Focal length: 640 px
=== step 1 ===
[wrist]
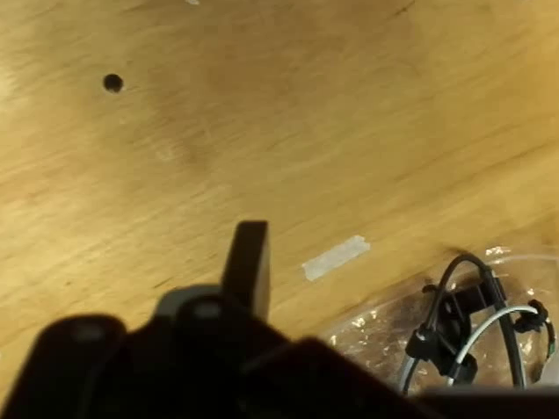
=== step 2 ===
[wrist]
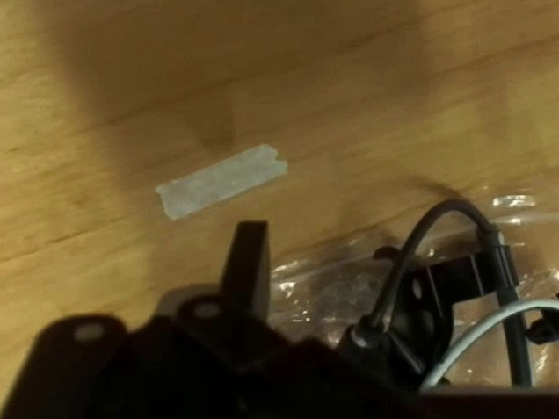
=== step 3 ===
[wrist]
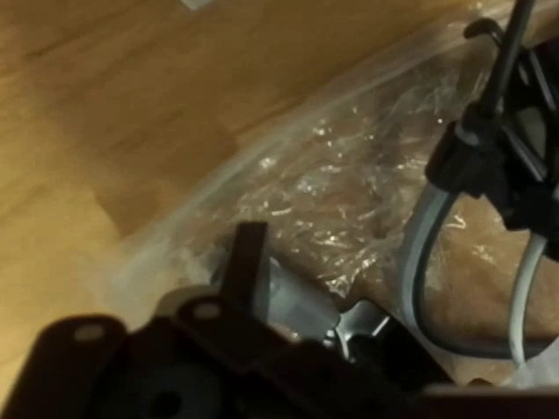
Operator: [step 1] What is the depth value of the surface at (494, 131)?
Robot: 38.0 centimetres
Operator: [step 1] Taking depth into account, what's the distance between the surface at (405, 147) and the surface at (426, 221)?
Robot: 4.9 centimetres
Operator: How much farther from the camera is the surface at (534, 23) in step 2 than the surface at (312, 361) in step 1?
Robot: 12.3 centimetres
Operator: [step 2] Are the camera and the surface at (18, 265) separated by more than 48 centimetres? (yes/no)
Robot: No
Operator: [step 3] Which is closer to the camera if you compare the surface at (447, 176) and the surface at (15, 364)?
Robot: The surface at (447, 176)
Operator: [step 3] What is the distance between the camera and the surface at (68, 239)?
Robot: 19.0 centimetres
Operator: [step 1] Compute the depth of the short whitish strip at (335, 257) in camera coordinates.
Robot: 38.8 centimetres
